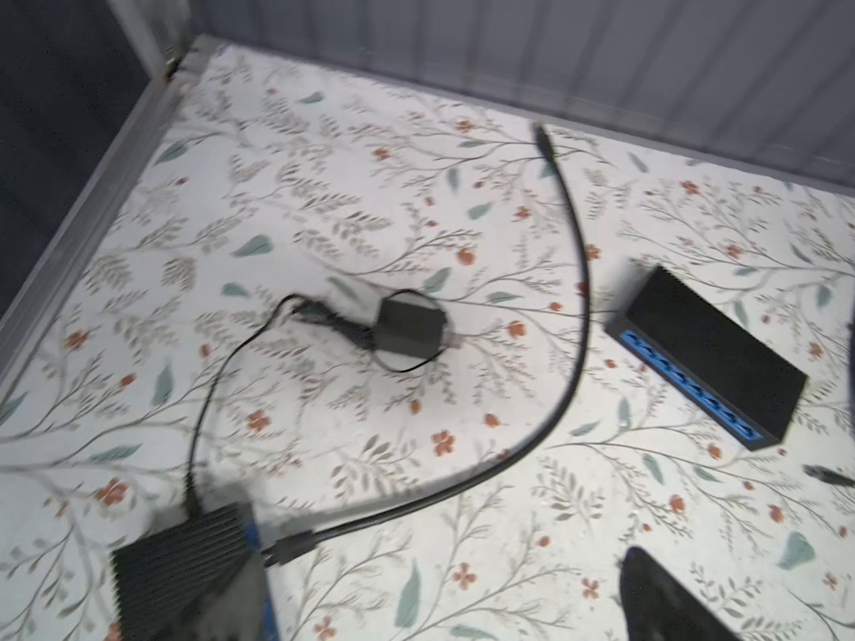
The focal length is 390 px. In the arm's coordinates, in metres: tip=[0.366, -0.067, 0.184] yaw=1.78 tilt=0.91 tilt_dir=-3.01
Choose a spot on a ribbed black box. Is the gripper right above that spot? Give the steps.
Ribbed black box: at (713, 360)
Where the gripper would land: (412, 555)
Error right in the image ≈ 0.228 m
Error up in the image ≈ 0.122 m
Image right, in the arm's axes = (cos(yaw), sin(yaw)) = (cos(1.78), sin(1.78)) = (-0.208, 0.978)
Image up, in the arm's axes = (-sin(yaw), cos(yaw)) = (-0.978, -0.208)
Move = error right × image right + error up × image up = 0.228 × (-0.208, 0.978) + 0.122 × (-0.978, -0.208) = (-0.167, 0.198) m
Target = tip + move = (0.366, -0.067) + (-0.167, 0.198) = (0.199, 0.131) m
Length of the move = √((-0.167)² + 0.198²) = 0.259 m
Lined up (within 0.02 m)? 0.259 ≥ 0.02, so no
